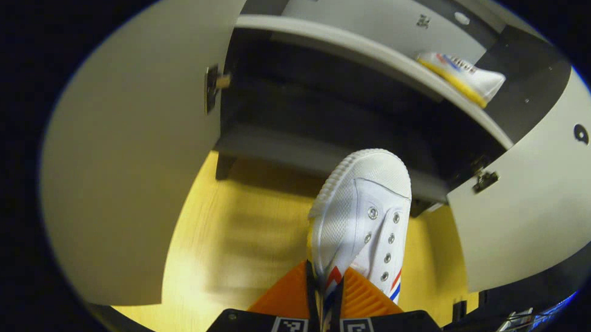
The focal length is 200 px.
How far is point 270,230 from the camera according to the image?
0.28m

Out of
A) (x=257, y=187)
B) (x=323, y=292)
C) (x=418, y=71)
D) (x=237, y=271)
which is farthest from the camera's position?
(x=257, y=187)

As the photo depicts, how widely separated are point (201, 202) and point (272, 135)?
16.6 centimetres

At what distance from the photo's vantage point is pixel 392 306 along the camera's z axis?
0.06 metres

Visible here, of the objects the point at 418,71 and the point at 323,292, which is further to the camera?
the point at 418,71

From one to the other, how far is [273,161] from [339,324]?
216mm

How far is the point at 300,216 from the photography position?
312mm

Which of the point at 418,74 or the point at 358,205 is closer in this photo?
the point at 358,205

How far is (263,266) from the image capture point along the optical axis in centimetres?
24.1

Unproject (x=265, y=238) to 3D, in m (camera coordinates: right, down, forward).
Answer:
(-0.048, 0.123, 0.272)

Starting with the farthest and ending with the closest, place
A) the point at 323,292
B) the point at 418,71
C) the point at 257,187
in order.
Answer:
the point at 257,187 → the point at 418,71 → the point at 323,292

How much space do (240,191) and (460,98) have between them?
365 millimetres

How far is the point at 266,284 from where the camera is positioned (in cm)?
22.7

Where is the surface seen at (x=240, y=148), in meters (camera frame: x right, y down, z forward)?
(-0.073, -0.027, 0.245)

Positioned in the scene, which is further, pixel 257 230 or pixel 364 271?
pixel 257 230

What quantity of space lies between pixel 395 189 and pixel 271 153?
0.549ft

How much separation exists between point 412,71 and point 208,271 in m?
0.39

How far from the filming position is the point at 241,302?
0.20m

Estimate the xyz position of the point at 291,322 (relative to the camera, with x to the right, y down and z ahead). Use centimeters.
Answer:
(-0.5, 7.1, 5.4)

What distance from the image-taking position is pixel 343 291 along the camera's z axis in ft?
0.29

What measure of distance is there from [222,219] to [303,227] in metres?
0.13

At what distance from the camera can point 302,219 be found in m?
0.31

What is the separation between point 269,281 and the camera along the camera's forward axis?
0.23m
